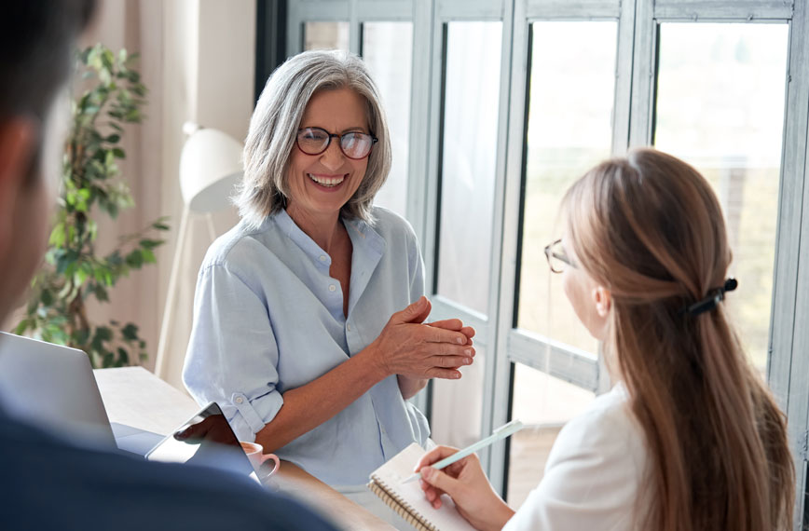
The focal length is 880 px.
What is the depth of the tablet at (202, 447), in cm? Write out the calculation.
Edges: (145, 456), (259, 479)
Actual size ≈ 15.8 cm
Size in pixels = √((259 − 145)² + (479 − 456)²) = 116 px
Distance = focal length × actual size ÷ size in pixels = 880 × 15.8 ÷ 116 = 119.9 cm
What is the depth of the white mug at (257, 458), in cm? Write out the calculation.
Edges: (247, 441), (267, 479)
Actual size ≈ 6.9 cm
Size in pixels = √((267 − 247)² + (479 − 441)²) = 43 px
Distance = focal length × actual size ÷ size in pixels = 880 × 6.9 ÷ 43 = 141.2 cm
